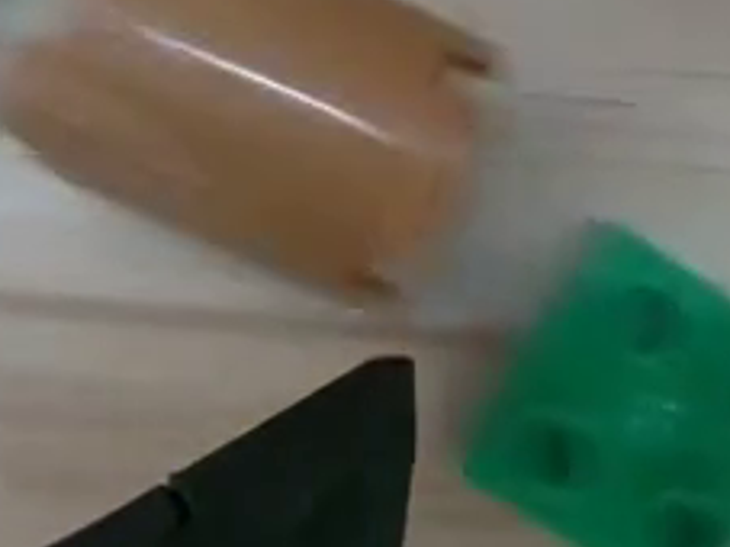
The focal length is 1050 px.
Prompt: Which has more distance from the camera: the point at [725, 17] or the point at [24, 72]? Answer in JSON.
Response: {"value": "point at [725, 17]"}

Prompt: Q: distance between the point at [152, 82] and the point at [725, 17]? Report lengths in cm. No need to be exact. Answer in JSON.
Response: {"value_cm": 7}

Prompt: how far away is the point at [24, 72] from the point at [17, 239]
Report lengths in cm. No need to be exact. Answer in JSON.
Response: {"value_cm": 3}

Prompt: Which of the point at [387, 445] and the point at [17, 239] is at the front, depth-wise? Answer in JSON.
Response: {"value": "point at [387, 445]"}

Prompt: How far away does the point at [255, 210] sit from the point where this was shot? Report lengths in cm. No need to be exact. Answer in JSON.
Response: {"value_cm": 10}

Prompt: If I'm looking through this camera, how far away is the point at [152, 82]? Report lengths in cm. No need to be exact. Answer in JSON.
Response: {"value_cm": 10}

